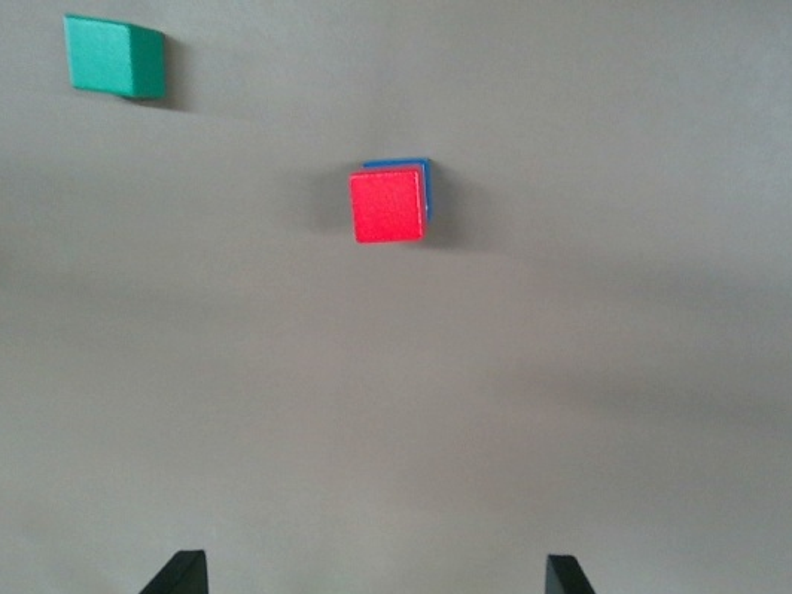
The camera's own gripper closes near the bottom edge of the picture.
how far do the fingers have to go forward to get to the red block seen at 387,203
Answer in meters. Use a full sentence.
Projected onto the approach axis, the distance from the fingertips to the red block seen at 387,203 comes to 0.260 m.
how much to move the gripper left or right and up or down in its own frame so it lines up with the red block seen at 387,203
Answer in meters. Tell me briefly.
It's 0.010 m to the left and 0.141 m up.
